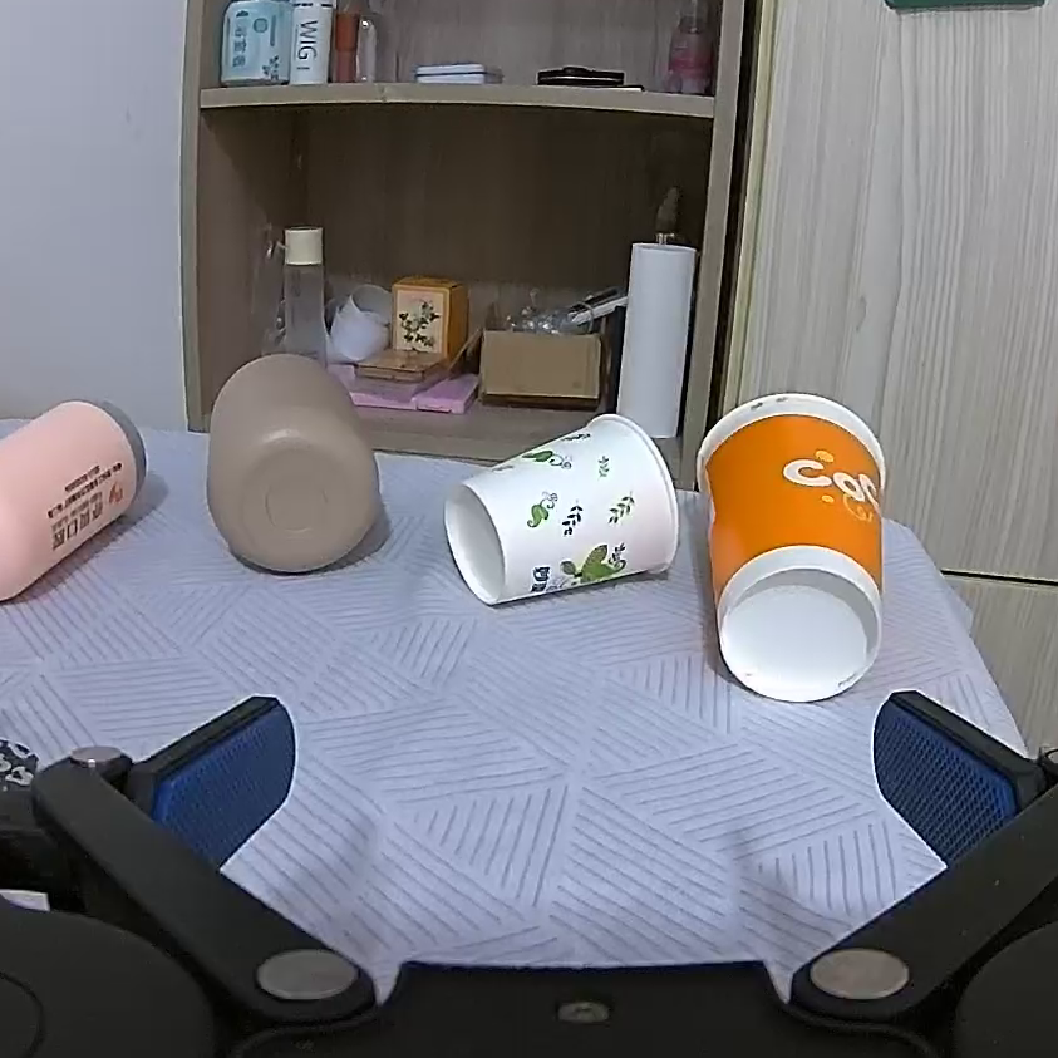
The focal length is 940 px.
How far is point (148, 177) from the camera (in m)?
1.15
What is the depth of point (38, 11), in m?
1.07
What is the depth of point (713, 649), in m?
0.37
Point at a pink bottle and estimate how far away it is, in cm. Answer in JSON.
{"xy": [44, 487], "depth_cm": 35.3}
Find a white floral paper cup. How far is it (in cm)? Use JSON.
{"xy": [581, 510], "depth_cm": 38.3}
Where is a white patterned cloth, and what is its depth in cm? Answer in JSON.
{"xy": [546, 782], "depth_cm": 28.8}
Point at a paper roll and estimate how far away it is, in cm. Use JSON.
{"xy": [658, 277], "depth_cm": 83.8}
